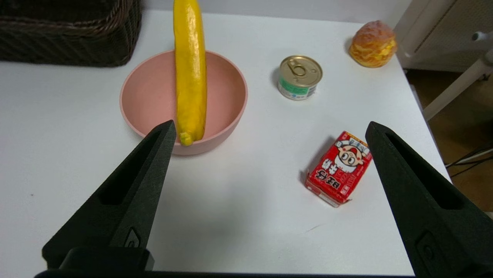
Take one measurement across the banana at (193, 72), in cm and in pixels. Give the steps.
Actual span ≈ 3.8 cm
Opposite edges: (175, 73), (206, 72)
Span in the image = √((206 − 175)² + (73 − 72)²) = 31 px
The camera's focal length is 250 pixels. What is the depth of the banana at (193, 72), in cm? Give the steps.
Depth = focal length × actual span ÷ span in the image = 250 × 3.8 ÷ 31 = 30.6 cm
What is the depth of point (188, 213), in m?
0.300
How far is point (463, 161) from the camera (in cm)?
116.5
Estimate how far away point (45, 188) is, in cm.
30.4
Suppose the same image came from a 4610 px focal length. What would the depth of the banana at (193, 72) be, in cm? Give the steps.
Depth = focal length × actual span ÷ span in the image = 4610 × 3.8 ÷ 31 = 565.1 cm
